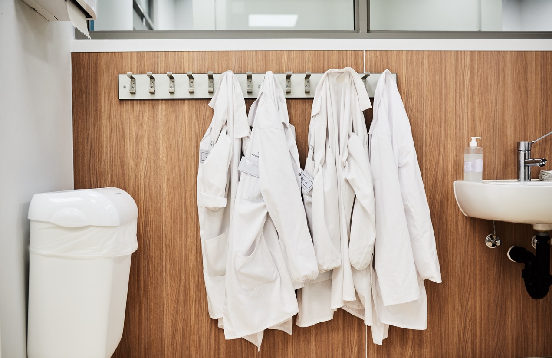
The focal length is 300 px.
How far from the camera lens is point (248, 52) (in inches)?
52.1

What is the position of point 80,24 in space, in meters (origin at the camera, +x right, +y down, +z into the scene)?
(-0.67, -0.53, 1.03)

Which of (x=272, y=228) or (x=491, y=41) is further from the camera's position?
(x=491, y=41)

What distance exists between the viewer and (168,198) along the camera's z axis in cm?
132

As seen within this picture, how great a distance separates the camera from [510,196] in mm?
1102

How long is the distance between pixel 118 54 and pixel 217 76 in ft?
1.45

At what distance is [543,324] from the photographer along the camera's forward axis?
55.0 inches

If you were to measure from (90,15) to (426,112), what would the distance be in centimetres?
141

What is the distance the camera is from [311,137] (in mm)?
1215

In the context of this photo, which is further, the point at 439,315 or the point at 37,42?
the point at 439,315

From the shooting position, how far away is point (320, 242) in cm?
113

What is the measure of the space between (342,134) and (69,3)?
104 cm

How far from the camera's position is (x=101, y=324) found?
950 millimetres

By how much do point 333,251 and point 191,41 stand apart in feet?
3.52

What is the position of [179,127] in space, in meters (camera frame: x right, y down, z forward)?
(-0.43, -0.23, 1.31)

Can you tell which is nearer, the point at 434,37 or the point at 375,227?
the point at 375,227

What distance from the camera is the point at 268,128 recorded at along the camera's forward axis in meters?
1.13

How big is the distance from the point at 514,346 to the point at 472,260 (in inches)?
17.6

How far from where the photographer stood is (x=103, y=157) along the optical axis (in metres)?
1.30

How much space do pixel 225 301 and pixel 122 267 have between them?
392 mm

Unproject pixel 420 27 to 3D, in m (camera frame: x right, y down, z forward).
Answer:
(0.73, -0.77, 1.51)
